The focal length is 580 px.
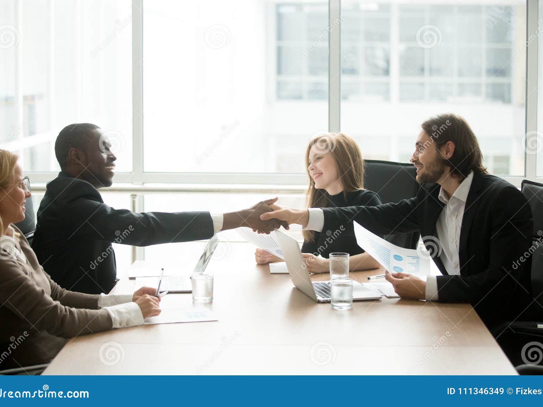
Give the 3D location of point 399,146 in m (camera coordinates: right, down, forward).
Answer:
(0.96, -0.43, 4.38)

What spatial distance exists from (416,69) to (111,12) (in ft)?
7.49

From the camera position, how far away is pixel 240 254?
3.87 m

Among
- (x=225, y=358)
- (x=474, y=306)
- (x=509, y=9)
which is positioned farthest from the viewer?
(x=509, y=9)

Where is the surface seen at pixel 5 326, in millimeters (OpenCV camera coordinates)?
(-760, 353, 1664)

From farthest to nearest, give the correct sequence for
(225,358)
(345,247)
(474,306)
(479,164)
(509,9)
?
(509,9)
(345,247)
(479,164)
(474,306)
(225,358)

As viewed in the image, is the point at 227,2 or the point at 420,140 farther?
the point at 227,2

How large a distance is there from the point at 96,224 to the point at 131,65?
224 cm

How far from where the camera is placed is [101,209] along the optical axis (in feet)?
7.46

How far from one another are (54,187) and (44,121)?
2412 millimetres

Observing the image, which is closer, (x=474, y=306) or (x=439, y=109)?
(x=474, y=306)

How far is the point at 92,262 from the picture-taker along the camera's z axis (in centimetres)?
237

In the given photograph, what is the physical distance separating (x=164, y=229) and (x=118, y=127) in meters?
2.24

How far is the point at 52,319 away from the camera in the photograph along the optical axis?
1.58 metres

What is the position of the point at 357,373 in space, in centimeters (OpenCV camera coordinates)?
(20, 39, 134)

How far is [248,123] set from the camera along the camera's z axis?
14.8 feet

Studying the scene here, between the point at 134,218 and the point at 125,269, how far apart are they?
2.47m

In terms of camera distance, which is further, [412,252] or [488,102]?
[488,102]

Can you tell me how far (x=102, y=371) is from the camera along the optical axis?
1337 mm

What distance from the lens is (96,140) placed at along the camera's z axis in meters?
2.47

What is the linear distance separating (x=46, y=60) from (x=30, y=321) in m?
3.31

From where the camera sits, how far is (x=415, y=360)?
141 cm

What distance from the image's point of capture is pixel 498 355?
1424mm
